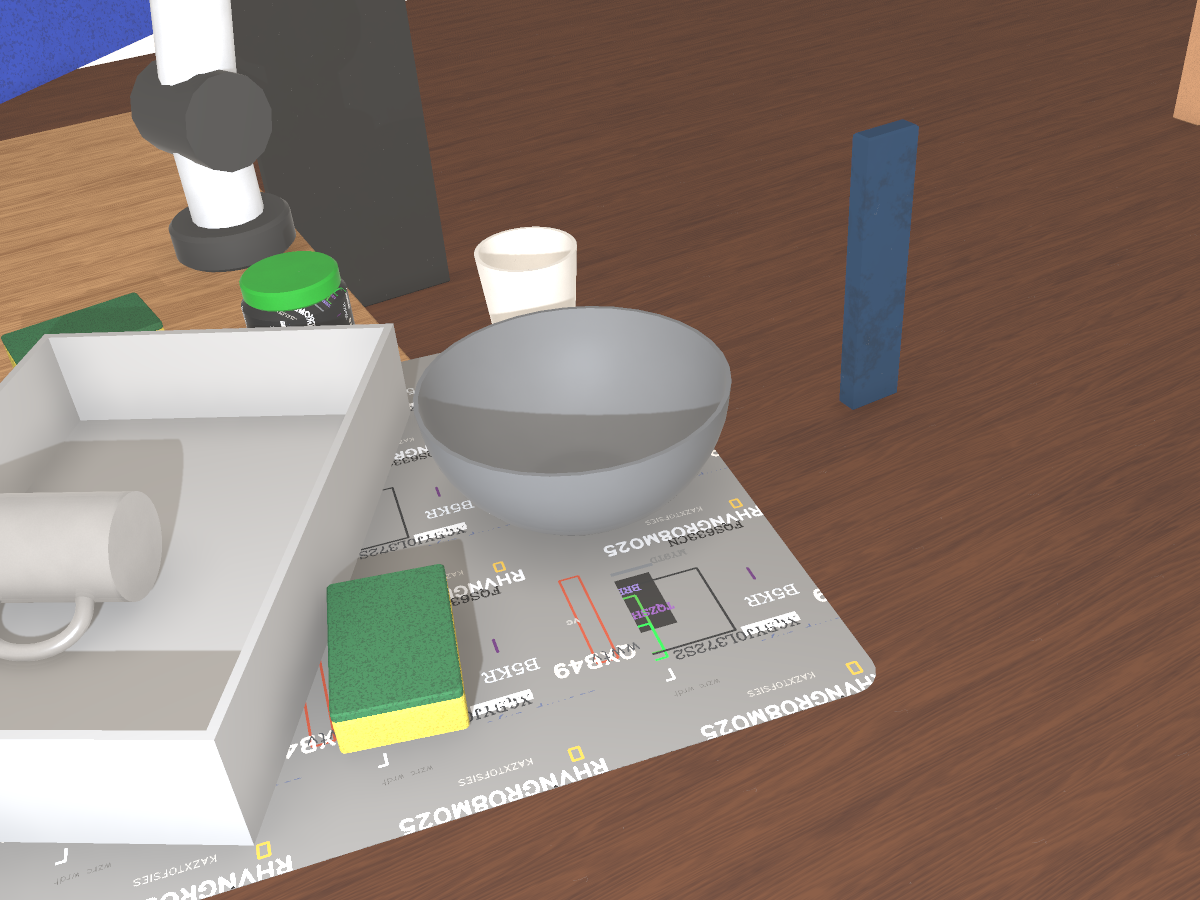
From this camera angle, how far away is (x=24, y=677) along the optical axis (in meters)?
0.68

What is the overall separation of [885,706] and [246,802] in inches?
51.03

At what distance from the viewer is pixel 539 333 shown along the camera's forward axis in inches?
32.38

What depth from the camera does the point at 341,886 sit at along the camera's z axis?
152.7 centimetres

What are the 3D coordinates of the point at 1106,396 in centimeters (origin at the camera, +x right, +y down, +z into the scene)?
(98.5, -10.4, 230.9)

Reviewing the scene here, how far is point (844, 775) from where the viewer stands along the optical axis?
161.2 centimetres

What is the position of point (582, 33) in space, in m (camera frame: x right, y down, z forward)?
(-0.068, -1.613, 4.595)

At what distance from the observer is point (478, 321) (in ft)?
9.01

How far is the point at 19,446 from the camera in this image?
82.2 cm

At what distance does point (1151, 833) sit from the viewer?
4.933 ft

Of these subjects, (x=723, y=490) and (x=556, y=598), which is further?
(x=723, y=490)

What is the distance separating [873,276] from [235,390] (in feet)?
5.05

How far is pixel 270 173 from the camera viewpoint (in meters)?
2.58

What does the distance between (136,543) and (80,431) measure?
0.735 feet

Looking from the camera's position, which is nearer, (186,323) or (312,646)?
(312,646)

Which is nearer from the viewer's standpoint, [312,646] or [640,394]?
[312,646]

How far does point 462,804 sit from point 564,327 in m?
0.36

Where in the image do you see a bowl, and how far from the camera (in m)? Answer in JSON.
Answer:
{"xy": [574, 416], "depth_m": 0.830}
